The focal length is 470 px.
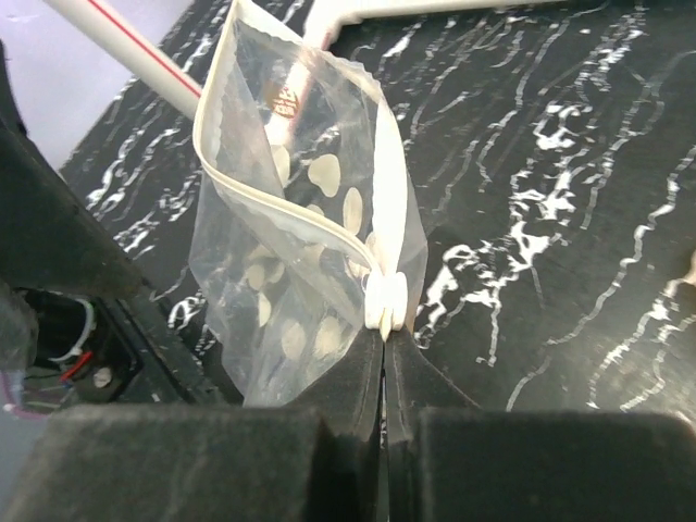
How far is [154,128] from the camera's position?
0.60 metres

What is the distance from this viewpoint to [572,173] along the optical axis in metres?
0.32

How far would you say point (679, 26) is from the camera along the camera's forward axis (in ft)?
1.05

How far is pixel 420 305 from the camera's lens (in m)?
0.34

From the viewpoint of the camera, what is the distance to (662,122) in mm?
302

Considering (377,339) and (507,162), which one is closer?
(377,339)

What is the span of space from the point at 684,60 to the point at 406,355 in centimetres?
34.3

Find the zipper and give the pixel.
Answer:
(308, 216)

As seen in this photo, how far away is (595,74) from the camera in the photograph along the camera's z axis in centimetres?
33.9

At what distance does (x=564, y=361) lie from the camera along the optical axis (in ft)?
0.92

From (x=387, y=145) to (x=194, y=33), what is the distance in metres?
0.59

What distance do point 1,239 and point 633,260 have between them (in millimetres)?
326

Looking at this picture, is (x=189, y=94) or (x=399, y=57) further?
(x=399, y=57)

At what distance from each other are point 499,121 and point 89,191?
51.6 cm

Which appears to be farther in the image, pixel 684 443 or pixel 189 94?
pixel 189 94

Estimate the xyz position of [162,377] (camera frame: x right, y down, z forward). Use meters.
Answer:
(-0.168, 0.107, 0.444)

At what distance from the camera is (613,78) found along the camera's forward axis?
0.33 metres

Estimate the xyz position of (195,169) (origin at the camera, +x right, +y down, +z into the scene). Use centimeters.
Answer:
(-16.6, -10.1, 53.5)
